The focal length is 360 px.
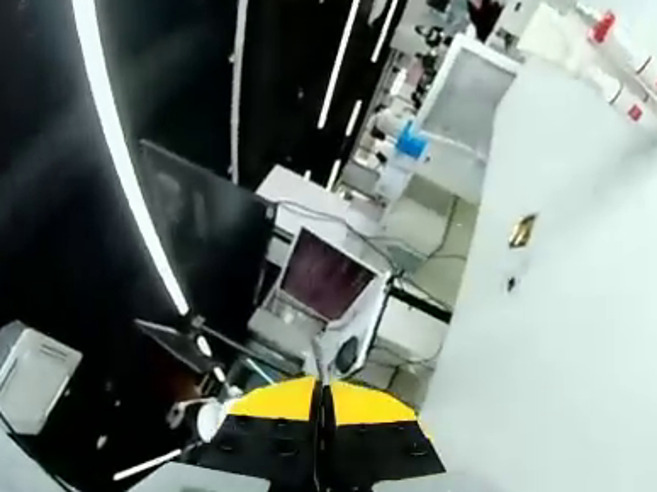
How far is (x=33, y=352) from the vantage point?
182.8 centimetres

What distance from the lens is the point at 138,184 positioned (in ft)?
7.659

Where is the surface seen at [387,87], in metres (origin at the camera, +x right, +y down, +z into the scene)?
(0.959, -2.485, 5.217)

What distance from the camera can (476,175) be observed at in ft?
9.297

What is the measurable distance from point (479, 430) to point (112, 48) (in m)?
2.555

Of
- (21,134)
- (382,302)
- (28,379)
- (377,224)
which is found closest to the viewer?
(382,302)

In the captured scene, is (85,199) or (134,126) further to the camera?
(134,126)

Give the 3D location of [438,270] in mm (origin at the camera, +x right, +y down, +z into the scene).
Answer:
(1101, 256, 3470)

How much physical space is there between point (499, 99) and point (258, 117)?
137.43 inches

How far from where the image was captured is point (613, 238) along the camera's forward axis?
0.293m

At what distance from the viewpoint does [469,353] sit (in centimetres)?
52.1

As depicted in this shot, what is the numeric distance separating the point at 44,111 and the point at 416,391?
2.961 m

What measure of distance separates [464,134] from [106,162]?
2.350 m

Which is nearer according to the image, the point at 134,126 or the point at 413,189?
the point at 134,126

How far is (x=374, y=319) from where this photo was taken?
776mm

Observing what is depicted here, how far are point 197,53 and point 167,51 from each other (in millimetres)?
352

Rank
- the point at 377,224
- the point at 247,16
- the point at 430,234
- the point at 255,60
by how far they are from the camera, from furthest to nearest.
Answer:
the point at 377,224
the point at 430,234
the point at 255,60
the point at 247,16

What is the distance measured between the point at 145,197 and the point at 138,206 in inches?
4.02

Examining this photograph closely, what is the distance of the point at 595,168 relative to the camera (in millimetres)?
374

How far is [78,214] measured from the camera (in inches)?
86.09

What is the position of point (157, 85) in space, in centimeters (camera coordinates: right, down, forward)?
(-131.9, -121.8, 233.3)

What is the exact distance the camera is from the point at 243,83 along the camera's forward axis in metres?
3.411
